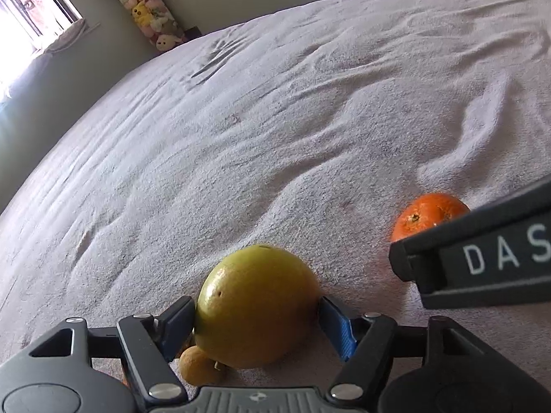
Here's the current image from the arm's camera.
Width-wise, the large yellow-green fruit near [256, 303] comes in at 5.2 cm.
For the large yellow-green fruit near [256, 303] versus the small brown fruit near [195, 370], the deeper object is the small brown fruit.
